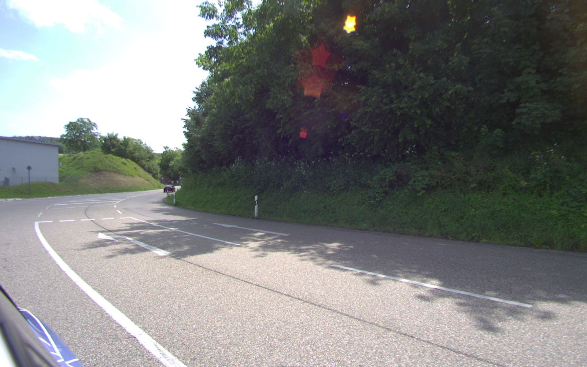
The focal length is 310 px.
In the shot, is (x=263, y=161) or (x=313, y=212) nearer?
(x=313, y=212)

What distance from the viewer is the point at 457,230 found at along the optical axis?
29.2 feet

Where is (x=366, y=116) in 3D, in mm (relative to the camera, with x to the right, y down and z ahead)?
(3502, -2901, 13789)

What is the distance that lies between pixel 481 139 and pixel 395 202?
13.6 feet

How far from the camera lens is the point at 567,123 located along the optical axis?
10000mm

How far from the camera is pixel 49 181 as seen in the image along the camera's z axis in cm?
4335

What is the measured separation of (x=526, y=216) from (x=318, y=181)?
26.6 ft

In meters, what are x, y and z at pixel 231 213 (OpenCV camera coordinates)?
(-3.16, 1.67, 16.85)

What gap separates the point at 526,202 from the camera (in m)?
8.58

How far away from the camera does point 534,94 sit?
9613mm

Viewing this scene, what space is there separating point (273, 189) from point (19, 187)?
32.6 m

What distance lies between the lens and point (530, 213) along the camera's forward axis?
8.27 m

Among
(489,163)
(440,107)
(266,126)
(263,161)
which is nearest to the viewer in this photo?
(489,163)

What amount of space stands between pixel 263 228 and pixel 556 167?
9.02m

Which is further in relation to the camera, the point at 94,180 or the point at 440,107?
the point at 94,180

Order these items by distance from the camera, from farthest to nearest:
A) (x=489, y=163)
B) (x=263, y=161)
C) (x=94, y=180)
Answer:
(x=94, y=180) → (x=263, y=161) → (x=489, y=163)

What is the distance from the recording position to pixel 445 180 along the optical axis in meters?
10.7

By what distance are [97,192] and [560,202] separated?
55340 mm

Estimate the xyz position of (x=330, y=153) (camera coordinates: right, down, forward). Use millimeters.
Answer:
(2205, -1524, 16394)

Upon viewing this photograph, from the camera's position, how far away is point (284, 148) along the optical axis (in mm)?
18734

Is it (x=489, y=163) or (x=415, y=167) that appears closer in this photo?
(x=489, y=163)

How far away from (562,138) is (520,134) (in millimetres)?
1359

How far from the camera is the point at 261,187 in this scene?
17366 mm
